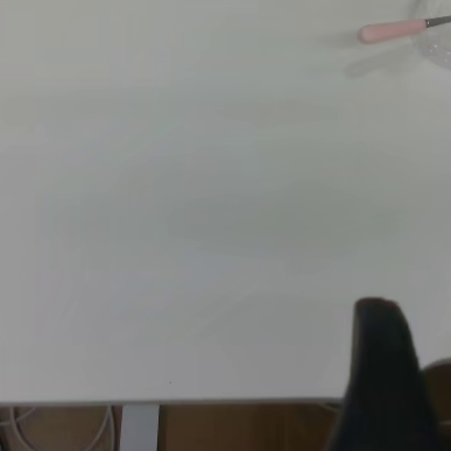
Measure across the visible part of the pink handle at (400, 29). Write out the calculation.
Actual size: about 5.4 cm
Edges: (359, 36), (426, 25)
Apparent size = sqrt((426 - 359)^2 + (36 - 25)^2) = 68 px
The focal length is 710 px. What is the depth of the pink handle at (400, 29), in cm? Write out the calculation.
Depth = focal length * actual size / apparent size = 710 * 5.4 / 68 = 56.4 cm
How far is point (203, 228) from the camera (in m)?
0.50
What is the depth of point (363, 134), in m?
0.53
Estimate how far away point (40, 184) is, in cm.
51.6
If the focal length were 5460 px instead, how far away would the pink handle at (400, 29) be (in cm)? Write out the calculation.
Depth = focal length * actual size / apparent size = 5460 * 5.4 / 68 = 433.6 cm
